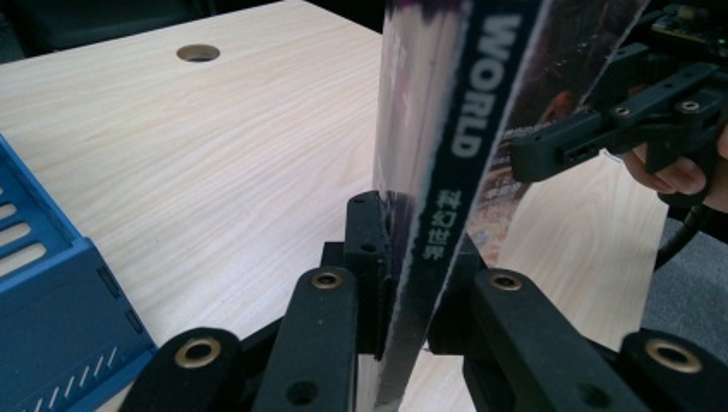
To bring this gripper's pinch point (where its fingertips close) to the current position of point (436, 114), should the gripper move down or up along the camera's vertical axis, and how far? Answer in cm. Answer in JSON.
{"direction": "up", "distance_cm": 1.8}

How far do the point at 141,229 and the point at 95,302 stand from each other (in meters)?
0.117

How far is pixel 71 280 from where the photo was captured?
0.475 ft

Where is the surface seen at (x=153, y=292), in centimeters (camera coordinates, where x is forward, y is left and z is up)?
(23.4, 13.3, -5.5)

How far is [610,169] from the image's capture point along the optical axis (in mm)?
398

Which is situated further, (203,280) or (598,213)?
(598,213)

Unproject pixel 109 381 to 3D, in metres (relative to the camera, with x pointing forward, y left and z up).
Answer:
(0.192, 0.132, -0.091)

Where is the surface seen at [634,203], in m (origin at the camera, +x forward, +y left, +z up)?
(0.365, -0.267, 0.003)

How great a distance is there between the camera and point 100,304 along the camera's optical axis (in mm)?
163

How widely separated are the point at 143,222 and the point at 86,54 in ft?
0.925

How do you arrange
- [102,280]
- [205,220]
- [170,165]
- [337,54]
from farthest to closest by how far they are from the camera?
[337,54] → [170,165] → [205,220] → [102,280]

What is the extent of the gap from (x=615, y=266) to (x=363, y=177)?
222mm

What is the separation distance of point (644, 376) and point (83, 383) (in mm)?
229

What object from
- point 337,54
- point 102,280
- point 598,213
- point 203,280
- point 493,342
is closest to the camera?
point 493,342

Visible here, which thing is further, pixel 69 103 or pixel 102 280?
pixel 69 103

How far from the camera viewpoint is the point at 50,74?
0.381 m

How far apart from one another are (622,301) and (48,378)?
352 mm

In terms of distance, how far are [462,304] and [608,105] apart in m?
0.187

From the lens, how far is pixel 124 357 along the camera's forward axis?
0.195 m

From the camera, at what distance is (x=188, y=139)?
338 mm

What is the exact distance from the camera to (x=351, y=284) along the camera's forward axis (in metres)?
0.073

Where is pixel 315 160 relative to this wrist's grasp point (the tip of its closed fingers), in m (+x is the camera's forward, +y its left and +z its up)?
(0.230, 0.054, 0.049)

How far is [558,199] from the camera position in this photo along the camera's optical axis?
0.350m

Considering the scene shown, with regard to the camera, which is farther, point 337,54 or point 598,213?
point 337,54

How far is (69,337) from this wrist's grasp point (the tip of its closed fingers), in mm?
152

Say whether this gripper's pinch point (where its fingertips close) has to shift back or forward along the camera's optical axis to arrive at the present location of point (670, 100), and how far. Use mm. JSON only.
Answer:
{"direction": "forward", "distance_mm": 44}

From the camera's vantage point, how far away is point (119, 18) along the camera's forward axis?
0.952 m
